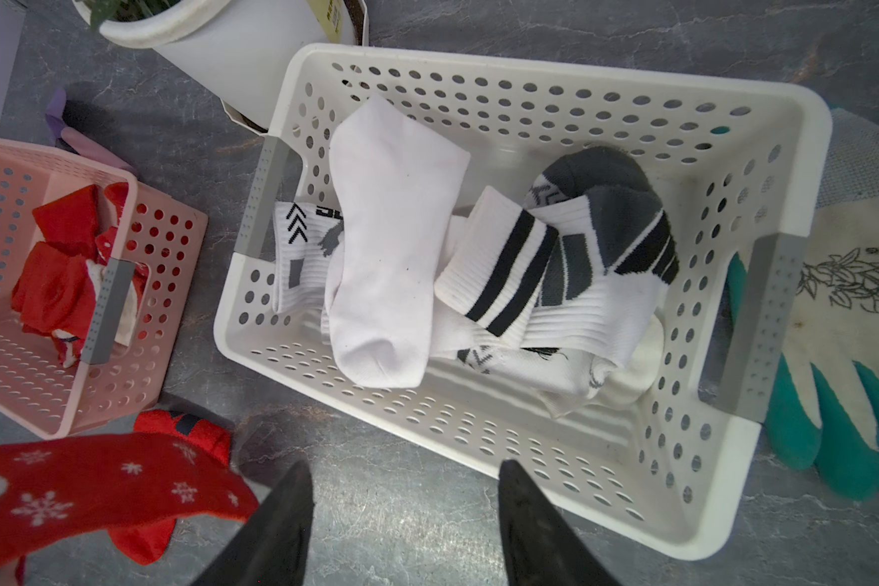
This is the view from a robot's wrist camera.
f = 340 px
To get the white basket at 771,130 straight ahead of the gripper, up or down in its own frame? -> up
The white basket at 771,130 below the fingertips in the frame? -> no
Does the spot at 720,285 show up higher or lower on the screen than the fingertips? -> higher
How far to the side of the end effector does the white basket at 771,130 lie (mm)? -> right 182 millimeters
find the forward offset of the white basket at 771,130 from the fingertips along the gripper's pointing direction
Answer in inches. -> 4.7 inches
